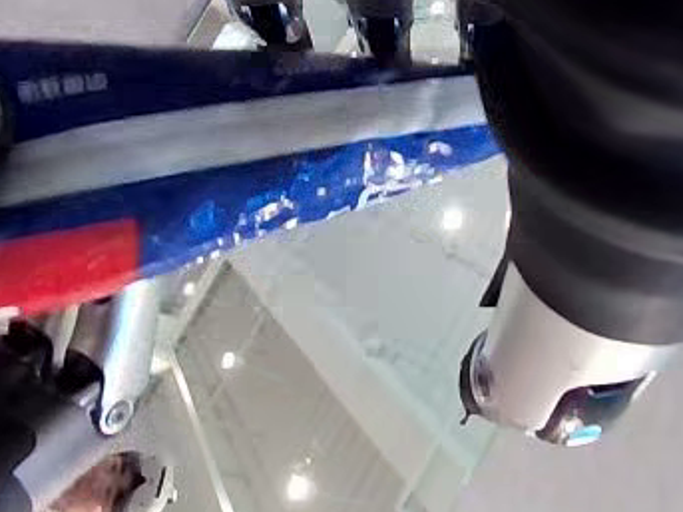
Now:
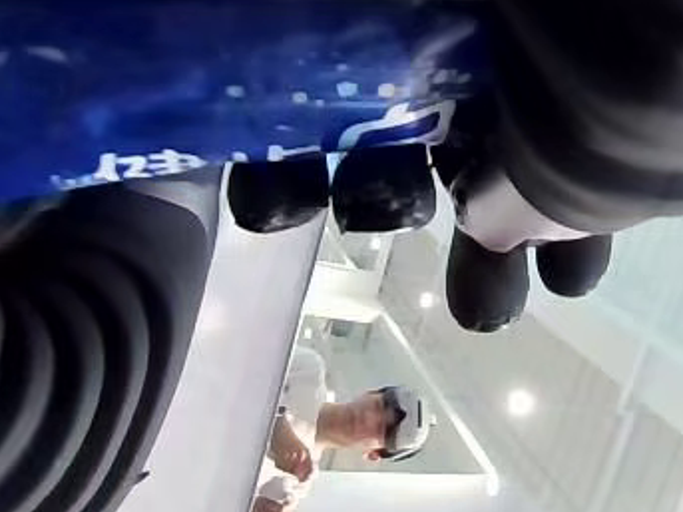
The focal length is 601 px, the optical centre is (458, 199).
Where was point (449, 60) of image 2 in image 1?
moved
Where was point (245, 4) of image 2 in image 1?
moved
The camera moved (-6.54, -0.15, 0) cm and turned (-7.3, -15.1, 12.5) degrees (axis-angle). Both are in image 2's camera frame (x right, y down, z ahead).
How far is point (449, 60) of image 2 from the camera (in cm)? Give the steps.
Match in image 1: it moved, so can't triangulate
Depth by eye ≈ 8.1 cm
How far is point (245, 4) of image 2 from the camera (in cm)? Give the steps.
Match in image 1: it moved, so can't triangulate
Depth by eye ≈ 6.9 cm
